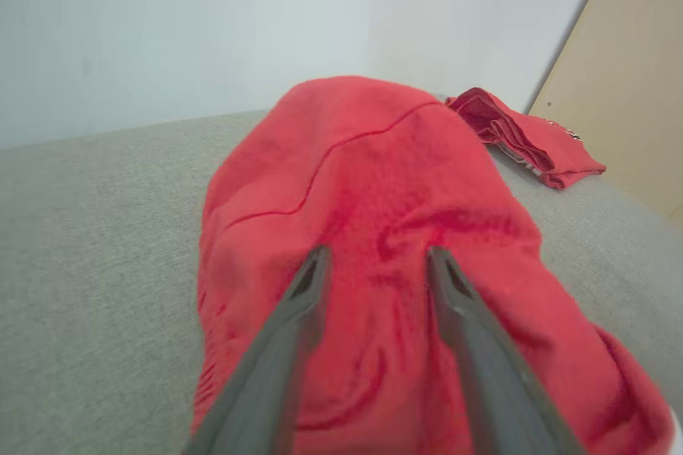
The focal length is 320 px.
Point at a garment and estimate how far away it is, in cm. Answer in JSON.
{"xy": [536, 141], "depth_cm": 33.5}
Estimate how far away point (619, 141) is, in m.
0.888
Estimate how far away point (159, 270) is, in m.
0.162
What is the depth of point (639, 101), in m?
0.822
